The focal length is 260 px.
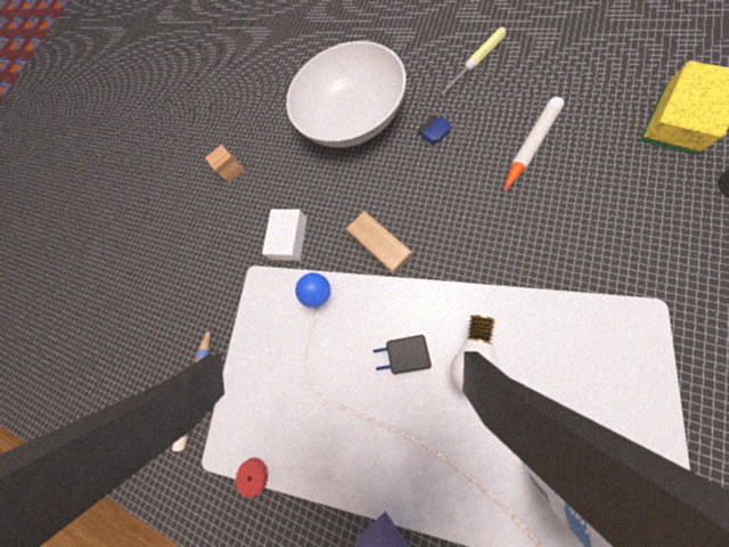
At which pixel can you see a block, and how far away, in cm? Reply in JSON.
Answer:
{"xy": [379, 242], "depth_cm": 32.0}

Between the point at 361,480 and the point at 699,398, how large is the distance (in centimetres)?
32.8

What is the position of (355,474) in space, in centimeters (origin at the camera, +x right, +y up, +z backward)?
(-0.9, -21.2, -27.9)

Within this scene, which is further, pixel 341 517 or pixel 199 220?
pixel 199 220

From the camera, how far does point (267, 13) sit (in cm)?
50.5

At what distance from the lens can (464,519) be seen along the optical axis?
251 millimetres

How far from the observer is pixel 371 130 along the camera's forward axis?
0.331m

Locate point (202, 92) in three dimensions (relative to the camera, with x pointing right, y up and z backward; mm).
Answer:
(-297, 331, -483)

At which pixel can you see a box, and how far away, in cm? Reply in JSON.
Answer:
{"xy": [285, 235], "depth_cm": 34.1}

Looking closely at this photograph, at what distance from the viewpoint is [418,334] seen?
30.2 centimetres

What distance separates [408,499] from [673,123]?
47.6 cm

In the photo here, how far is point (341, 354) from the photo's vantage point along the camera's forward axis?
313mm

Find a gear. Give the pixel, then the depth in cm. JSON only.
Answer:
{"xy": [252, 476], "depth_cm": 29.0}

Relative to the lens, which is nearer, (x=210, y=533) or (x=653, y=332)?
(x=653, y=332)

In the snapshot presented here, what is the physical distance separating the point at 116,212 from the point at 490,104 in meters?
0.613

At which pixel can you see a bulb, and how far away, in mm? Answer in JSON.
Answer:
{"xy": [475, 343], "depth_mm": 255}

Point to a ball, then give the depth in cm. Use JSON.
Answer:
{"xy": [312, 290], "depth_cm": 29.7}

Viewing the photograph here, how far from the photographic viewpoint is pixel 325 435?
294mm

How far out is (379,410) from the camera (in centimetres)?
29.0

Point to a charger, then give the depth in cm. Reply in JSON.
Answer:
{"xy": [406, 354], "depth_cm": 28.6}

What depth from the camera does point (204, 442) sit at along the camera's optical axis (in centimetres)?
32.0

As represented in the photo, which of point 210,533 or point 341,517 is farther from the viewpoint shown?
point 210,533

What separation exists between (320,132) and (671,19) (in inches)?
18.81
